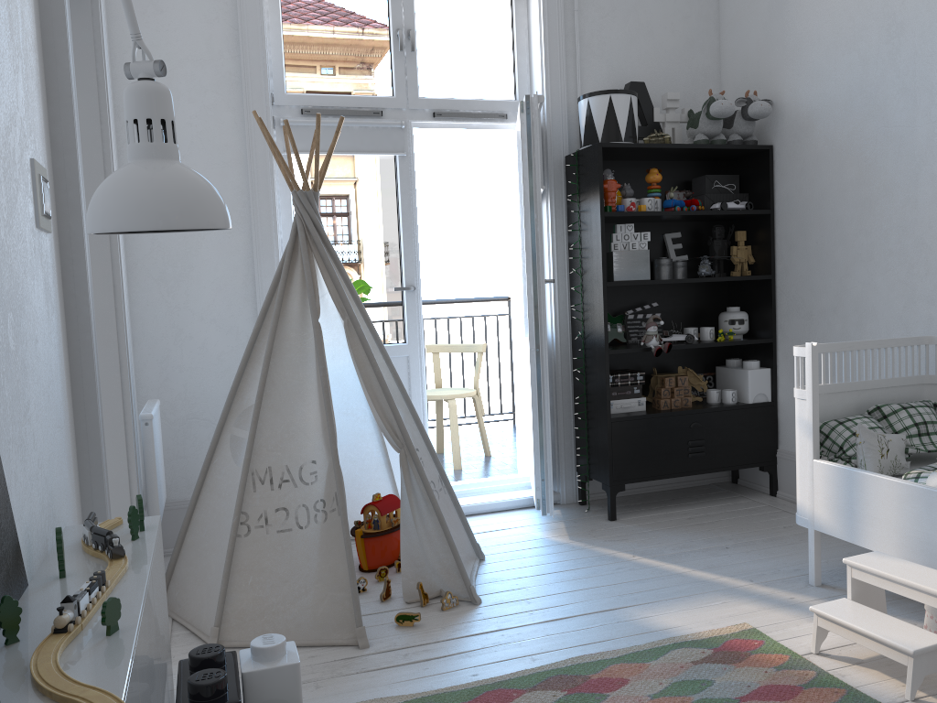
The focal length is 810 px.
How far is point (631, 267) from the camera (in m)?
3.662
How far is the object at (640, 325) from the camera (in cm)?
394.1
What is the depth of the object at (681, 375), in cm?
397.5
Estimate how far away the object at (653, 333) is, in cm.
366.4
